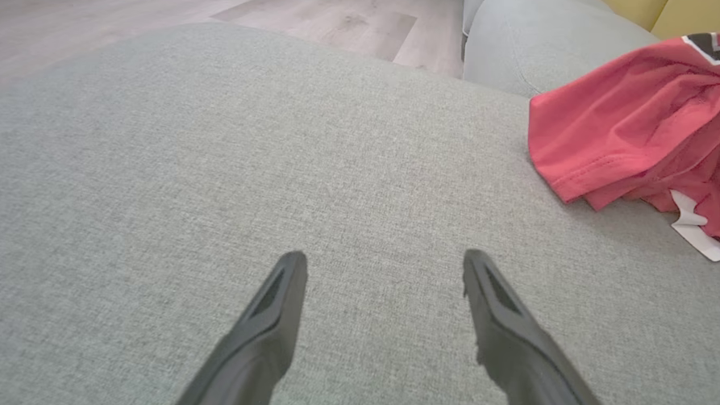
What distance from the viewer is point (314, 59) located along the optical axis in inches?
15.40

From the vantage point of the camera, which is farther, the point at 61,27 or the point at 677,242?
the point at 61,27

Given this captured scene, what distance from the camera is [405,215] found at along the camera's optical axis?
0.711ft

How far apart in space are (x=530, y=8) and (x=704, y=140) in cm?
94.6

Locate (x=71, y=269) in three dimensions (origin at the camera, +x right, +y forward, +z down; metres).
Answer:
(-0.122, 0.168, 0.029)

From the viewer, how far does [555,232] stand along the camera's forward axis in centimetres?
22.1

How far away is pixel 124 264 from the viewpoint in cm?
17.3

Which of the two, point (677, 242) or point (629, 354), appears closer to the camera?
point (629, 354)

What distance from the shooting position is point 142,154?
22.8 cm

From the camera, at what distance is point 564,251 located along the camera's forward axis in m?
0.211

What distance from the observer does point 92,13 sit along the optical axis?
55.12 inches

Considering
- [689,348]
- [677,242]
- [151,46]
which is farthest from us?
[151,46]

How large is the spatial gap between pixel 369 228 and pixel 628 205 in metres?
0.184

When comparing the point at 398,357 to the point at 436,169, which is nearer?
the point at 398,357

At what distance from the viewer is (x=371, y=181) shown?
23.4cm

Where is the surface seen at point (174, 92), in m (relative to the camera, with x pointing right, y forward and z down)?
(-0.131, 0.292, -0.078)

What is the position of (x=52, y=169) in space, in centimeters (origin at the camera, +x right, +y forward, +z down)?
(-16.1, 21.2, -1.7)

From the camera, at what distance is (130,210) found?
19.5 centimetres

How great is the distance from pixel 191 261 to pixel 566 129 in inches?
9.50

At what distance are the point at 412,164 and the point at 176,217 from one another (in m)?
0.140

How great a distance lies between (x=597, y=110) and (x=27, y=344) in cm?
31.5

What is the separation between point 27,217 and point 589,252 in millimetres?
286

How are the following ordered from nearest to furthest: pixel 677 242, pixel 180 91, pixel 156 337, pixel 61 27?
1. pixel 156 337
2. pixel 677 242
3. pixel 180 91
4. pixel 61 27
